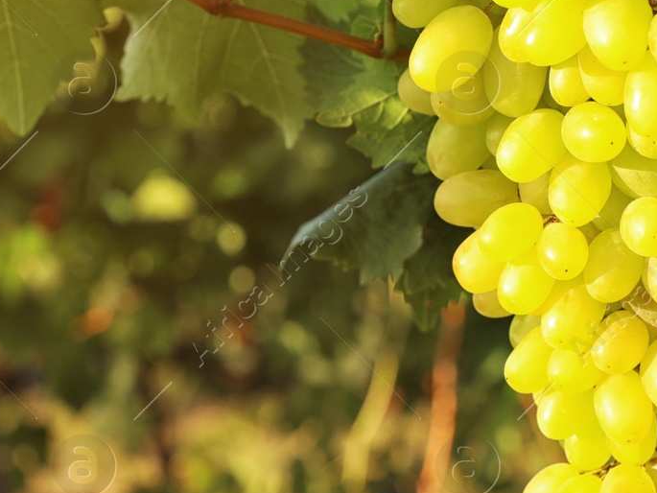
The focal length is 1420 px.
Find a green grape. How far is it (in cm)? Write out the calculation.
Location: (473, 196)
Edges: (436, 208), (514, 184)
Size in the image = sqrt((514 - 436)^2 + (208 - 184)^2) = 82 px
Physical size: about 2.4 cm
Distance = focal length * physical size / size in the image = 1420 * 2.4 / 82 = 41.6 cm
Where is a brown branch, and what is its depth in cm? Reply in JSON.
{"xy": [424, 491], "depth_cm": 107.4}
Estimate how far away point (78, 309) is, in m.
1.335
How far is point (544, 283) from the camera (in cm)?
39.3
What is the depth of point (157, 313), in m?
1.337
